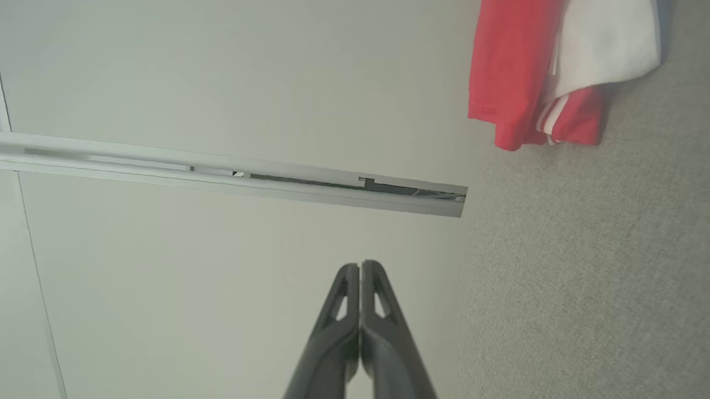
What is the depth value of the wall rail at x=185, y=164, in centimetres? Format: JSON
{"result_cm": 76.9}
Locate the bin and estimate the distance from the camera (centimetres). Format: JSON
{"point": null, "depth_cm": null}
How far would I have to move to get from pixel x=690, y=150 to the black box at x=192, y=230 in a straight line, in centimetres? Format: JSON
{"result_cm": null}
How far is the garment from where the picture was taken, in centimetres? Format: JSON
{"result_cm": 25.7}
